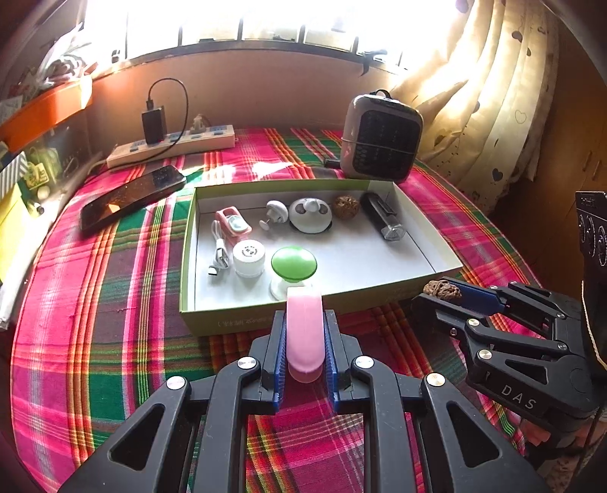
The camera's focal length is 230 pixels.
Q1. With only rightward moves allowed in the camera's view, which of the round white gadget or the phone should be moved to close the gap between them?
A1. The phone.

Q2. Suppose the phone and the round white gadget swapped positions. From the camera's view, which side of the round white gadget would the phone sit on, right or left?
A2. Right.

